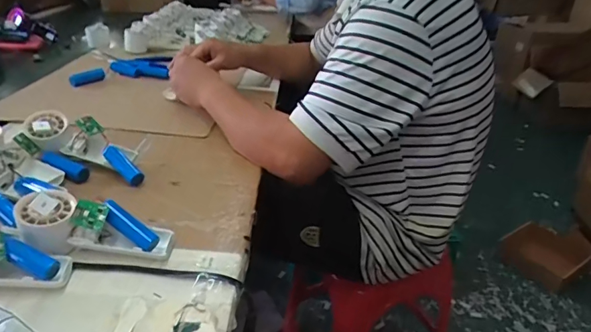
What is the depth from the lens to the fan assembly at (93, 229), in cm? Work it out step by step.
Edges: (15, 222), (172, 231)
Real span parallel to the image plane ≈ 16.9 cm
Span in the image = √((172 − 15)² + (231 − 222)²) = 157 px
Focal length ≈ 450 px
Distance from the camera = focal length × real span / span in the image = 450 × 16.9 / 157 = 48.4 cm
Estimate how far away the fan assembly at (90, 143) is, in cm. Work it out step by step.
Edges: (23, 126), (144, 174)
Real span parallel to the image plane ≈ 18.6 cm
Span in the image = √((144 − 23)² + (174 − 126)²) = 130 px
Distance from the camera = focal length × real span / span in the image = 450 × 18.6 / 130 = 64.4 cm
